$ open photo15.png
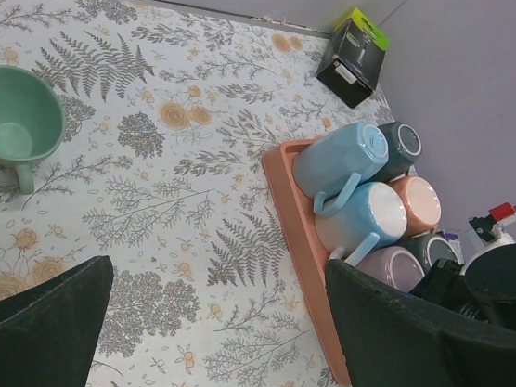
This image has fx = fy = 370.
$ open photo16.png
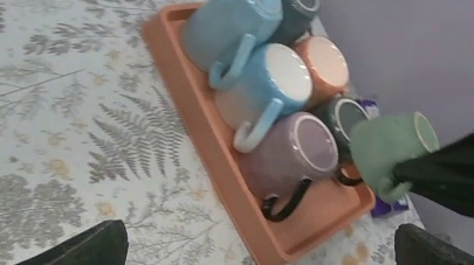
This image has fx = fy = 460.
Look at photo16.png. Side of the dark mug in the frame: right.
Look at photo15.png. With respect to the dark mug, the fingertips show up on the left side of the frame.
